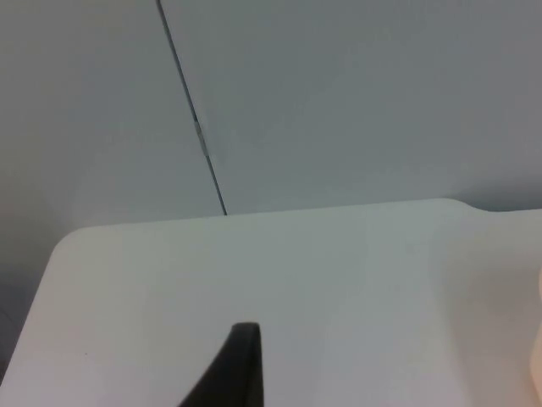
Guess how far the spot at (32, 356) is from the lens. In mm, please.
548mm

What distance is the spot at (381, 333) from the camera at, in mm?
511mm

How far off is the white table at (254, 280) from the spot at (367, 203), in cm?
17.1cm

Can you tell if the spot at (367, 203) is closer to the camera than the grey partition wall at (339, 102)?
no

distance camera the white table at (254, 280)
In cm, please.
57.8cm

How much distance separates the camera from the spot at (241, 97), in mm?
515mm

